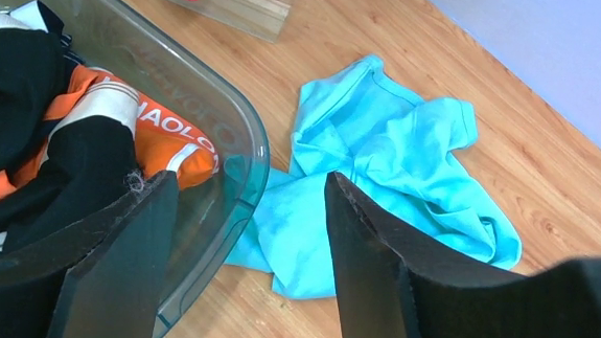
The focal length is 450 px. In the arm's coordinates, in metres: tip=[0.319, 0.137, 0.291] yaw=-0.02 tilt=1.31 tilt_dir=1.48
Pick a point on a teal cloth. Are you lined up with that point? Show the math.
Teal cloth: at (383, 159)
Going straight down, the gripper lands at: (191, 264)
Offset right in the image ~ 0.177 m
Offset up in the image ~ 0.107 m
Image right, in the arm's axes = (cos(yaw), sin(yaw)) = (cos(-0.02), sin(-0.02)) = (1.000, -0.020)
Image up, in the arm's axes = (-sin(yaw), cos(yaw)) = (0.020, 1.000)
Move = offset right * image right + offset up * image up = 0.177 * (1.000, -0.020) + 0.107 * (0.020, 1.000) = (0.179, 0.103) m
Goal = tip + move = (0.319, 0.137) + (0.179, 0.103) = (0.498, 0.240) m
Distance to move = sqrt(0.179**2 + 0.103**2) = 0.207 m
Lined up (within 0.02 m)? 0.207 >= 0.02, so no
